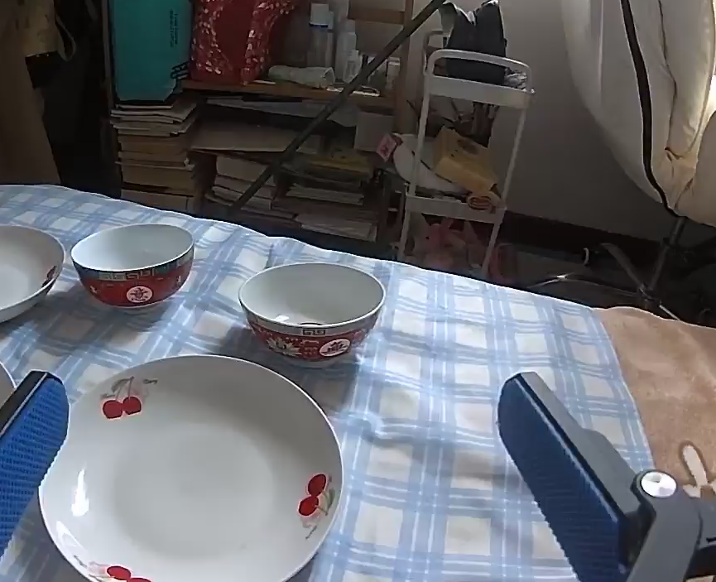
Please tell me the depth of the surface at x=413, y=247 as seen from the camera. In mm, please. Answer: It's 1177 mm away.
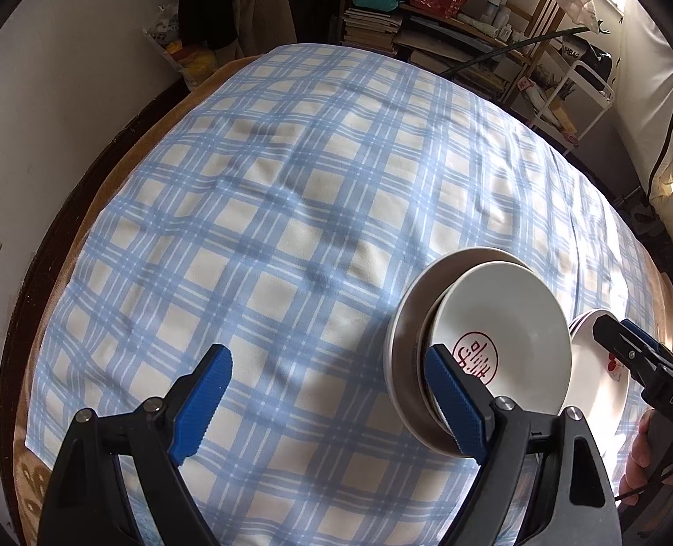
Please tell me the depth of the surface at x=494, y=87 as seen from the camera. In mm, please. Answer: It's 703 mm away.
